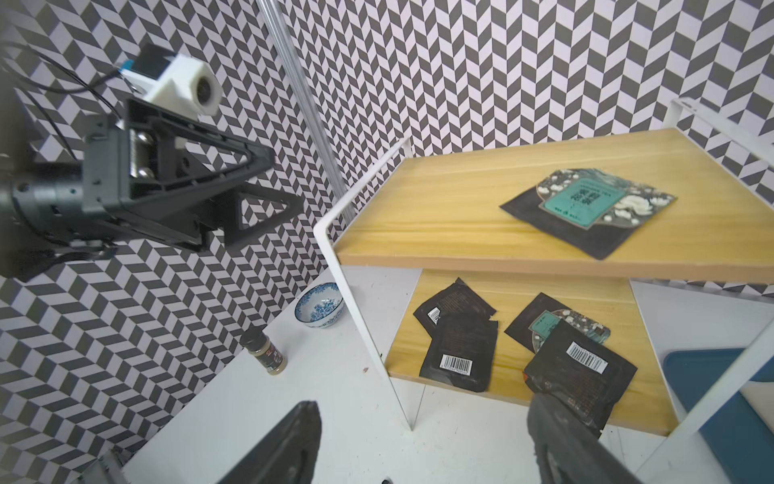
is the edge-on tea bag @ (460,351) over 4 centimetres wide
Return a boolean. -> true
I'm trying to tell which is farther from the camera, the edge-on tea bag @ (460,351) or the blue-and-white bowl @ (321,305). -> It's the blue-and-white bowl.
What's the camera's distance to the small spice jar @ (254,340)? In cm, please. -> Close to 51.1 centimetres.
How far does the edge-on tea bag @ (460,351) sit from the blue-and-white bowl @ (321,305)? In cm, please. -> About 43.0 centimetres, straight-line.
